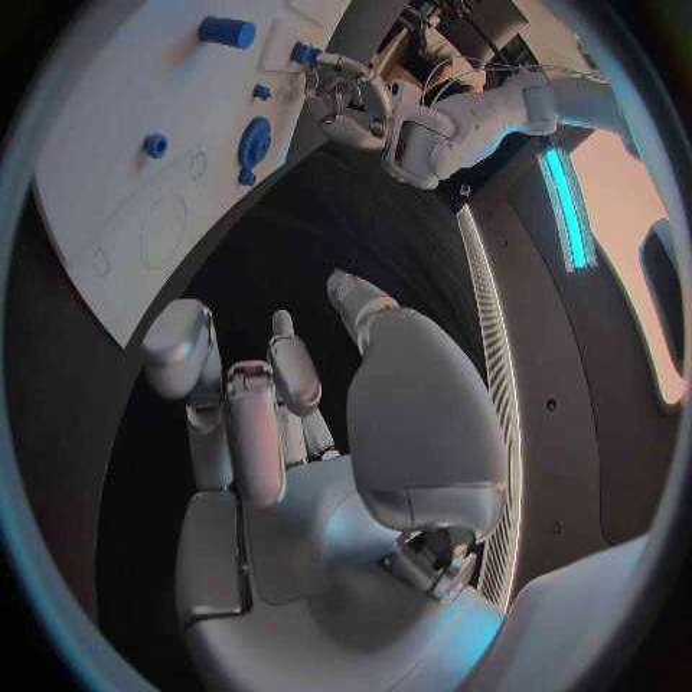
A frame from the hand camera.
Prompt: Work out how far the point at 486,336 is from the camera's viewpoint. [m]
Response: 1.80

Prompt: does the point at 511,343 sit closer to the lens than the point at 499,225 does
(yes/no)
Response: Yes.

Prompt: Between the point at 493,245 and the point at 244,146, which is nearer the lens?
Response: point at 244,146

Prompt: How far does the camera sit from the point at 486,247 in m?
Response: 2.08

